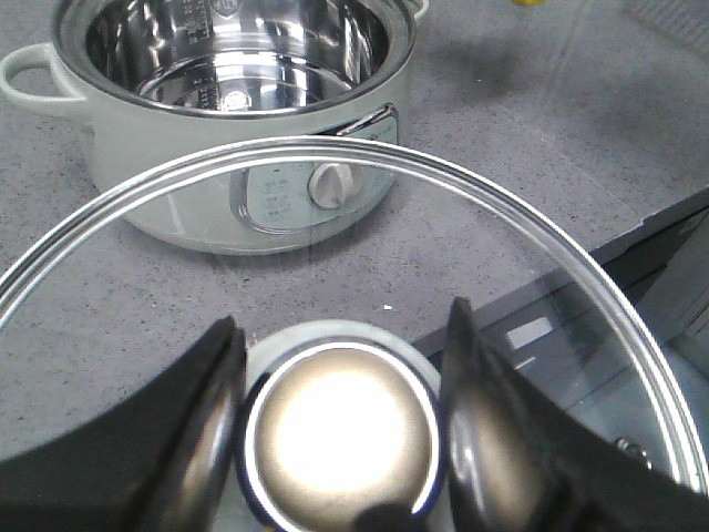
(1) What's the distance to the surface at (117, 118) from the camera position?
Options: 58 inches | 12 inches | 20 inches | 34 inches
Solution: 12 inches
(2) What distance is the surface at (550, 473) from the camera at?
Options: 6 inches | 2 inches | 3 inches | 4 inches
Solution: 3 inches
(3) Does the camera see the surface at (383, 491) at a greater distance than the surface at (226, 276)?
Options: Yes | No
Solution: No
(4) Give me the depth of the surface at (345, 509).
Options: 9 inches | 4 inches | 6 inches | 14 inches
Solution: 4 inches
